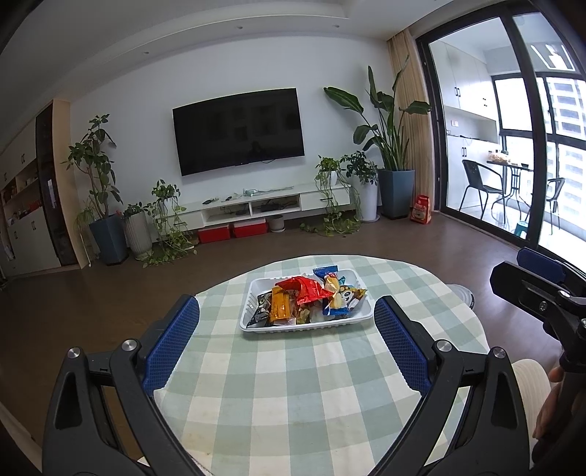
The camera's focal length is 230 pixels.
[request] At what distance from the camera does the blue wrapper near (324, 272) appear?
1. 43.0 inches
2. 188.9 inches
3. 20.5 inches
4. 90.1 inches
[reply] 3
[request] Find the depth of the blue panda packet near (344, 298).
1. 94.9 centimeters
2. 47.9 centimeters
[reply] 2
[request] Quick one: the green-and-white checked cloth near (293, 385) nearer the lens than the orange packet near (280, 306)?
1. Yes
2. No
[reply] 1
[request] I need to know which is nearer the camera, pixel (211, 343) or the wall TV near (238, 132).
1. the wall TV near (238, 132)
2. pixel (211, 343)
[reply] 2
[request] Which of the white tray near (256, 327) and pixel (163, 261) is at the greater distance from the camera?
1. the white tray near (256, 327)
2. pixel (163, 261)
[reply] 2
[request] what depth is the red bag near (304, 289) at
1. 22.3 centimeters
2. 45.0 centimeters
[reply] 2
